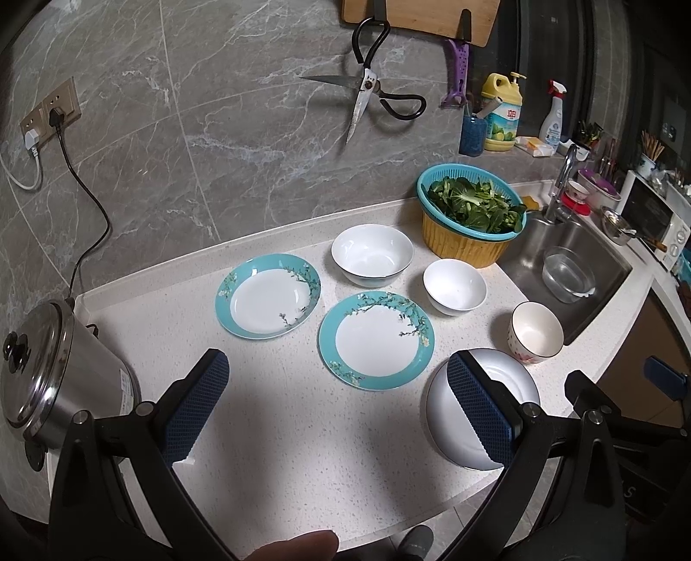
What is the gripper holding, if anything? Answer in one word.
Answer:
Nothing
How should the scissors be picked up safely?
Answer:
By the handles, away from the blades.
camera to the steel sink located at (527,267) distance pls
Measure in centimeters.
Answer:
86.2 centimetres
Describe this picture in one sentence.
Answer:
Plates and bowls sit on a pale speckled kitchen counter beside a steel sink, with a metal pot, a basket of leafy greens and scissors hanging in front of a grey marbled wall.
